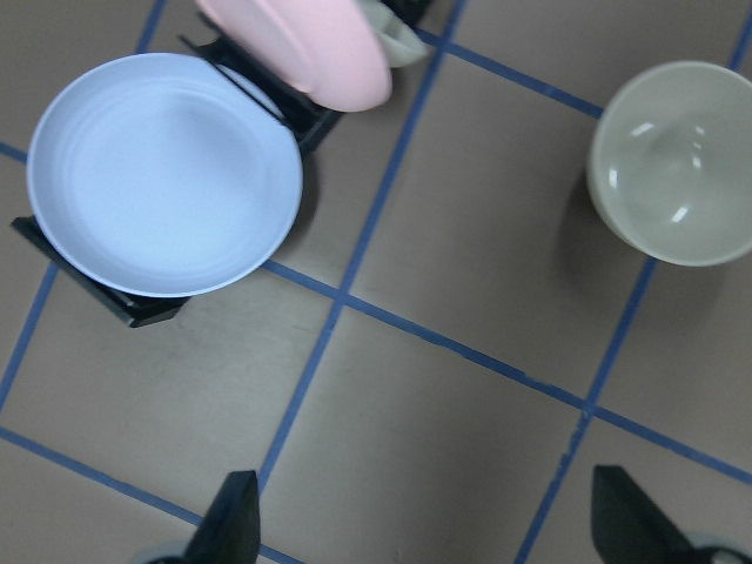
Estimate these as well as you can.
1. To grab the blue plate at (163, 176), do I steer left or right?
left
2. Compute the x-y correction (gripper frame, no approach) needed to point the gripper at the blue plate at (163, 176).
left: 19.4 centimetres / up: 11.3 centimetres
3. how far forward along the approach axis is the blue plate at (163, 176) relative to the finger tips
about 30.7 centimetres
